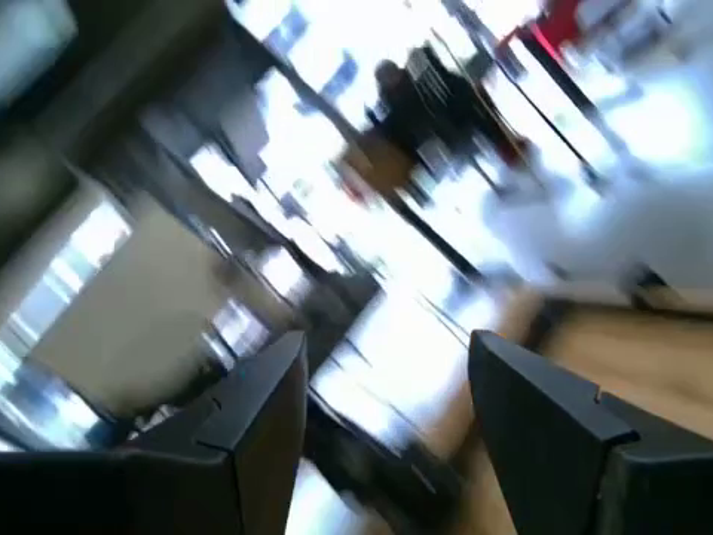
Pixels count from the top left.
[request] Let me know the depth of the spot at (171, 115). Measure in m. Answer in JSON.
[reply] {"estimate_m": 3.288}
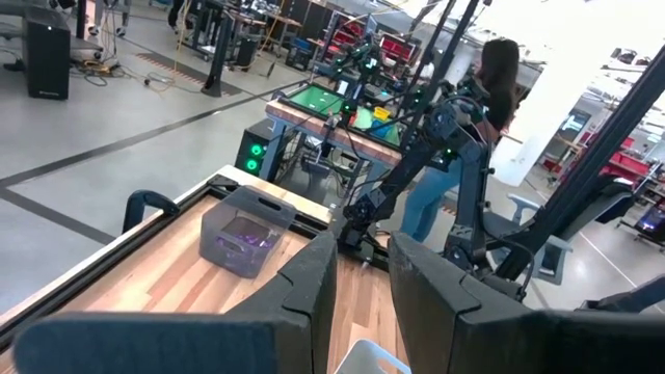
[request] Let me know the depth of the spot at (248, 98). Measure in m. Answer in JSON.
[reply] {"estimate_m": 4.618}
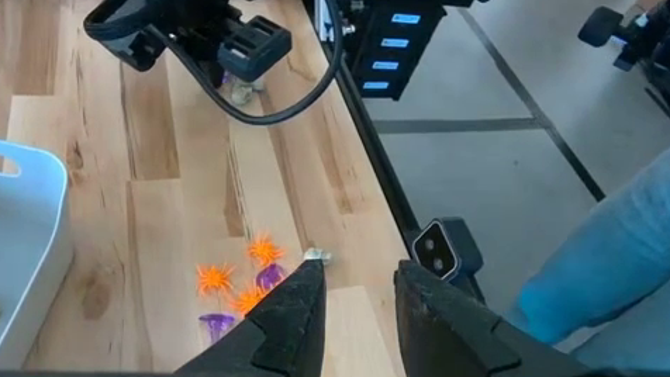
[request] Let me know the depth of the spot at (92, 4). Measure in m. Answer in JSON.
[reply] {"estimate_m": 0.493}
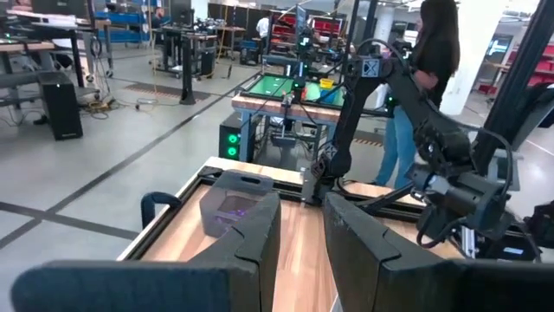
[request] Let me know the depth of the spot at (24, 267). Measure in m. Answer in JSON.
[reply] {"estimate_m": 1.494}
